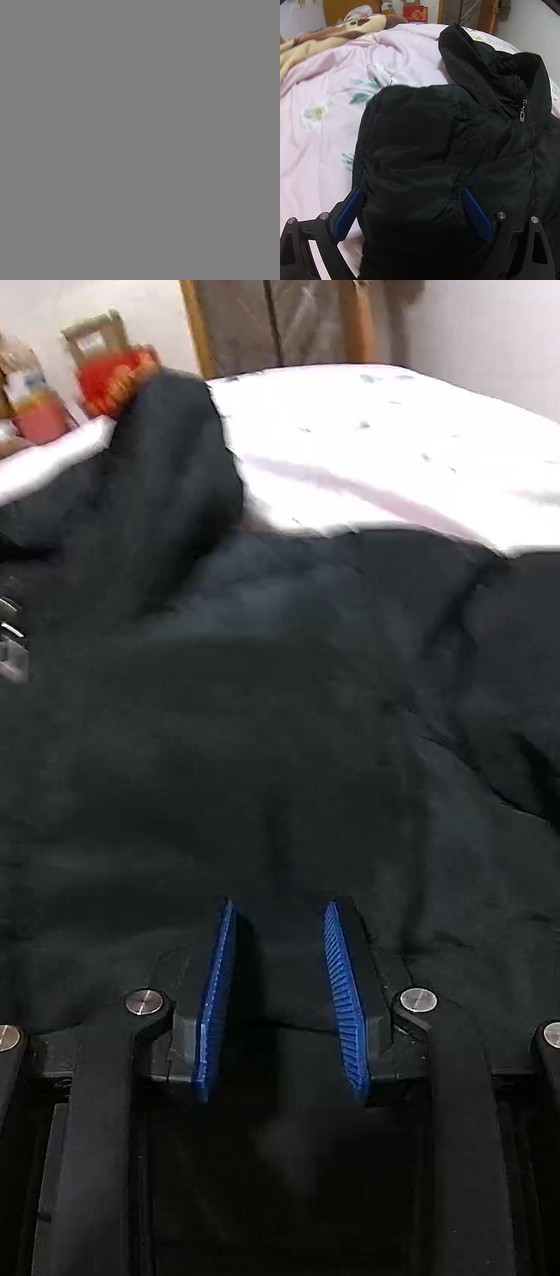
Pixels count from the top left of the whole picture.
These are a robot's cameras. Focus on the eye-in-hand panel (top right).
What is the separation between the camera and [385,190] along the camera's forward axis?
0.333ft

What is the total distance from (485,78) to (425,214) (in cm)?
23.3

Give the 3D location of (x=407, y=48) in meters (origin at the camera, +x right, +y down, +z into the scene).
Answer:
(-0.034, -0.275, 0.331)

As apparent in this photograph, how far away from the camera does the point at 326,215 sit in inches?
2.31

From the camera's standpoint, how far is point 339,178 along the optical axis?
0.457 ft

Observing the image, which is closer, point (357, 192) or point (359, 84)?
point (357, 192)

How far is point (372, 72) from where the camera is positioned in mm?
244

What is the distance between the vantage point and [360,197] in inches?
3.71

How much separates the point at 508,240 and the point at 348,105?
0.830 feet

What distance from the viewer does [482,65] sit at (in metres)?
0.196

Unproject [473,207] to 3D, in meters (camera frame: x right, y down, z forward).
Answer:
(0.038, 0.046, 0.079)

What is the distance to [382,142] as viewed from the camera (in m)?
0.122

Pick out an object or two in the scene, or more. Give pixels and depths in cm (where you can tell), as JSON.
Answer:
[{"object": "bed", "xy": [307, 161], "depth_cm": 15.1}, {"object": "yellow-labelled packet", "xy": [387, 10]}]

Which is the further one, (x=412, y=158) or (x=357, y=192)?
(x=412, y=158)

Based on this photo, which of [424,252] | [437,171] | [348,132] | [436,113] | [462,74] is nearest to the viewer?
[424,252]

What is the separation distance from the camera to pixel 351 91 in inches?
8.41

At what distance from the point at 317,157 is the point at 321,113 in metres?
0.090

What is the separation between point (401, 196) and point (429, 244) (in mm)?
48
